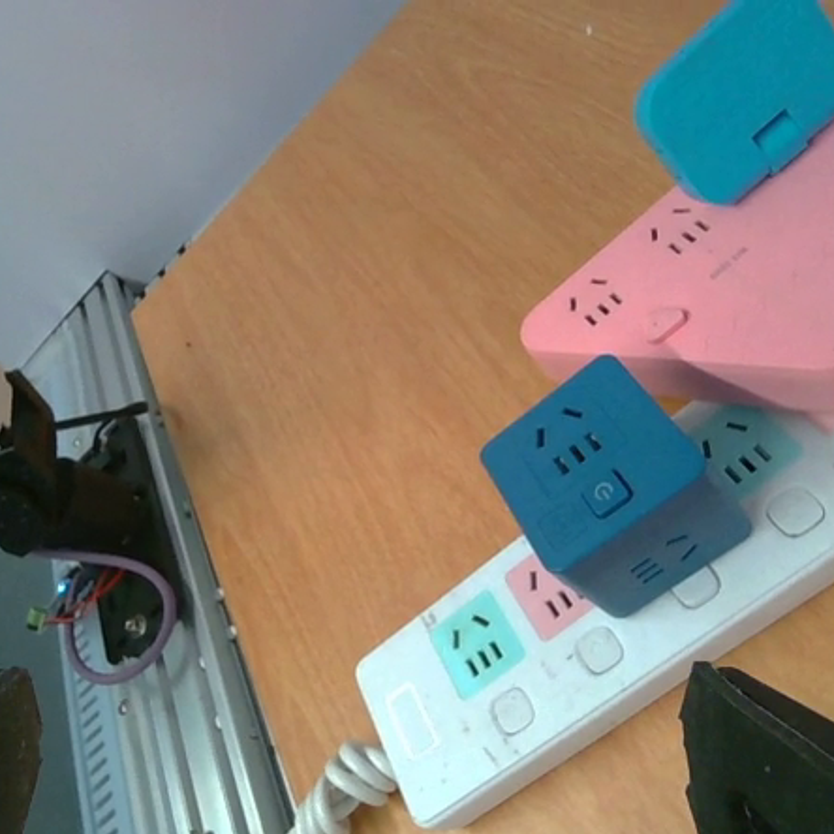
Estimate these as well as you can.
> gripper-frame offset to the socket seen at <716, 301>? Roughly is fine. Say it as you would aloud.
right thirteen centimetres; up zero centimetres; forward nineteen centimetres
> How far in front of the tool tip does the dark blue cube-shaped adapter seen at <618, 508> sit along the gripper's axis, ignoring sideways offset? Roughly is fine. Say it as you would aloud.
thirteen centimetres
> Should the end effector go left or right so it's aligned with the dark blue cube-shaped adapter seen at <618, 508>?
right
